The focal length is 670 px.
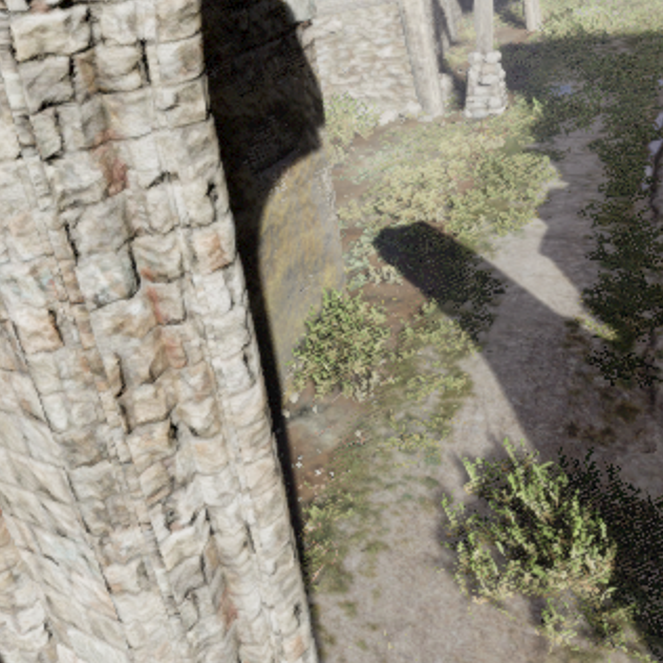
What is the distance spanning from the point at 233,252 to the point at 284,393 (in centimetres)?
541

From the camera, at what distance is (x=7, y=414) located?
3570mm

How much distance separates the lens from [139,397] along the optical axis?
9.27 feet

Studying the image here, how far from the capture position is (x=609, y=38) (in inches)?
615

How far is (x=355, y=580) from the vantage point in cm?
625

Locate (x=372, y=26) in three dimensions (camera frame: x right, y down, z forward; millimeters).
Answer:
(851, -6462, 13412)

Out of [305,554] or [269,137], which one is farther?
[269,137]

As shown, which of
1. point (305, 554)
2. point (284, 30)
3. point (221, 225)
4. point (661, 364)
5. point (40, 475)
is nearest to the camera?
point (221, 225)

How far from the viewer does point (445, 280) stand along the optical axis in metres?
9.30

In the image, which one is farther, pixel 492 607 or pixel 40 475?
pixel 492 607

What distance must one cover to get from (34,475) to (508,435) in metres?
4.74

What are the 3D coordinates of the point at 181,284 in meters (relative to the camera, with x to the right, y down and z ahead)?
(-0.62, -0.21, 2.71)

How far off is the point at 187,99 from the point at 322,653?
15.9 feet

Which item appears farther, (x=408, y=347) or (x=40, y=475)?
(x=408, y=347)

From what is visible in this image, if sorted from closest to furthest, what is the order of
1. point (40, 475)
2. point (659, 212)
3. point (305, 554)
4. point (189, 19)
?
point (189, 19)
point (40, 475)
point (305, 554)
point (659, 212)

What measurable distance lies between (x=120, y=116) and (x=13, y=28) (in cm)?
47

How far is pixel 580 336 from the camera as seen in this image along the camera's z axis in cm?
799

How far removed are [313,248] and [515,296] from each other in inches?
103

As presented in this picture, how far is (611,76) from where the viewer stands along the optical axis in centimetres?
1351

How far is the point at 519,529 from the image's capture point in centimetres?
588

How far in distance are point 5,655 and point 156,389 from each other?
10.4 feet

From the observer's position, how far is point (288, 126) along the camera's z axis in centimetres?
718

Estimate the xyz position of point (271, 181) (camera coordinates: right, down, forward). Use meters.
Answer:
(-0.66, -1.66, 7.07)
